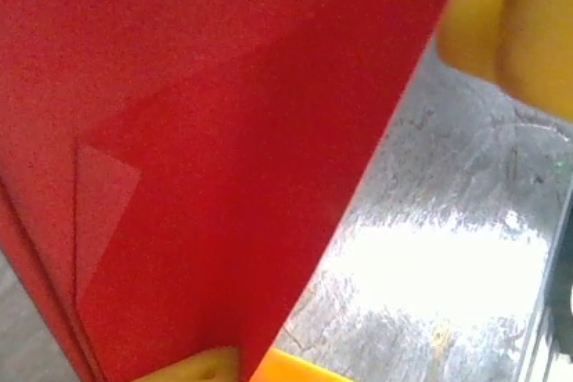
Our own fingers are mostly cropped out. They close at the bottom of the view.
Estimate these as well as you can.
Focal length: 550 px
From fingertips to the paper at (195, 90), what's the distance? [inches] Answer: 2.0
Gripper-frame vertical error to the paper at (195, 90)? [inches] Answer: up by 1.9
